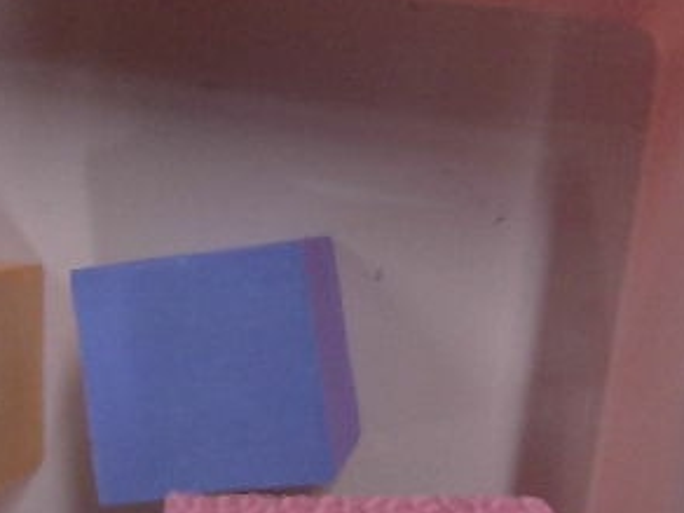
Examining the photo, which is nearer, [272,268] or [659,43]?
[272,268]

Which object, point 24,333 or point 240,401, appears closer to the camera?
point 240,401

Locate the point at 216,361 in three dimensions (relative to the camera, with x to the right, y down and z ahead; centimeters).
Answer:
(-3.1, 2.6, 27.0)

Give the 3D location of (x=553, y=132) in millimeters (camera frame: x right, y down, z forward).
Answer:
(62, -36, 319)

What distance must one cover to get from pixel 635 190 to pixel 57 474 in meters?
0.196

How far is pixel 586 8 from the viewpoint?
307mm

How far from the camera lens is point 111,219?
0.337 metres

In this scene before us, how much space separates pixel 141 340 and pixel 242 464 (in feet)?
0.130

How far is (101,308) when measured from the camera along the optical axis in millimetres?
273

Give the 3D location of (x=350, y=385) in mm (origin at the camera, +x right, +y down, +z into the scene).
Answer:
(2, 37, 316)

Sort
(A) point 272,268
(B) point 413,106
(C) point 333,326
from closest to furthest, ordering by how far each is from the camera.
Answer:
(A) point 272,268
(C) point 333,326
(B) point 413,106

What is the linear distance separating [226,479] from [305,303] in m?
0.048

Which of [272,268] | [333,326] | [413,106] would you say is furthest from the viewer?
[413,106]

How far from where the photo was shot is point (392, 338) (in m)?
0.326

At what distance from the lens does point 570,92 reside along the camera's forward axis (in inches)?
12.52

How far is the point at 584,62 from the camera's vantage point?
317mm

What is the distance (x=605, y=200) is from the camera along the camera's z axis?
31.8 centimetres

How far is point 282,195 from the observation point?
0.330 meters

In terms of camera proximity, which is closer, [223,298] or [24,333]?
[223,298]

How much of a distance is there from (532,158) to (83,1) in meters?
0.148

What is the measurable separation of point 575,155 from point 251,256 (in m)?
0.107

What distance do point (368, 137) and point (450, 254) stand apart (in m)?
0.043

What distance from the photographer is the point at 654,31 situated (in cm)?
31.1
